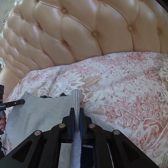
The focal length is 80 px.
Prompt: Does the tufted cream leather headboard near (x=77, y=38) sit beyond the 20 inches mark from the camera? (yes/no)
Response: No

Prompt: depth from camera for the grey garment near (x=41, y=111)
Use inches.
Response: 6.5 inches

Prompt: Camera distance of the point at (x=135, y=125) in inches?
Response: 3.7 inches

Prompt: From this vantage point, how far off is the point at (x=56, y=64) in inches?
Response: 16.2 inches

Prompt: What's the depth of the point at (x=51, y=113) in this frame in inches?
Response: 5.7 inches

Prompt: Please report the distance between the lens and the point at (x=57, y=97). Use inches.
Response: 6.9 inches

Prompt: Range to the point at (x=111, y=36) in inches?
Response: 9.4 inches

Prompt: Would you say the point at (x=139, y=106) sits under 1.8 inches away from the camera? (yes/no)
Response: No

